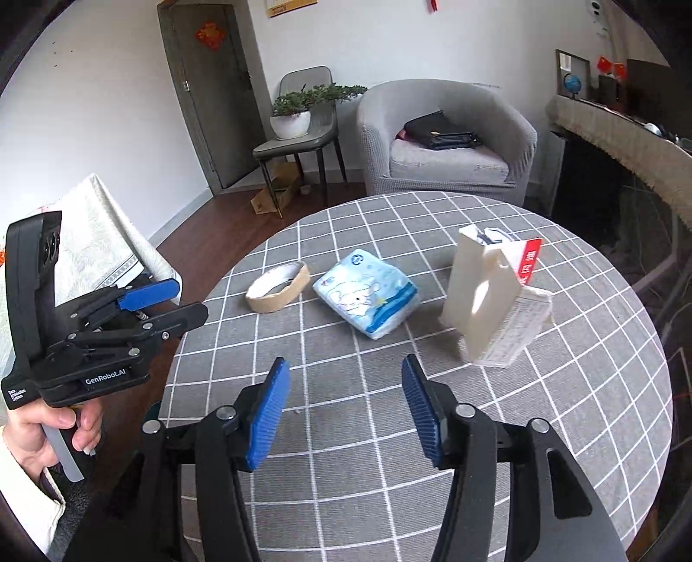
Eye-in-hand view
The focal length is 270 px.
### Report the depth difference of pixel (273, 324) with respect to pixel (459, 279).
~5.6 centimeters

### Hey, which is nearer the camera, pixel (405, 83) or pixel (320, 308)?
pixel (320, 308)

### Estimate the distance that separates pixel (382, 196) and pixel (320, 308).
~20.7 centimeters

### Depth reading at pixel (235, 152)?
~217.2 centimeters

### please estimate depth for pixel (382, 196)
~35.0 centimeters

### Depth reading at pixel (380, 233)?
~28.8 centimeters

